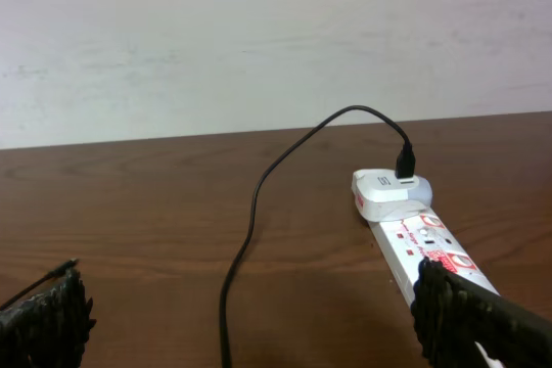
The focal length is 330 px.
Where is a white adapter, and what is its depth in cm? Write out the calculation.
Position in the image: (393, 198)
Edges: (392, 171), (392, 220)
Size in the image = 220 - 171 = 49 px
Actual size: about 5.2 cm
Depth = focal length * actual size / size in the image = 330 * 5.2 / 49 = 35.0 cm
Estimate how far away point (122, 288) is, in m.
0.32
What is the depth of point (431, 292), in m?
0.08
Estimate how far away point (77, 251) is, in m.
0.38
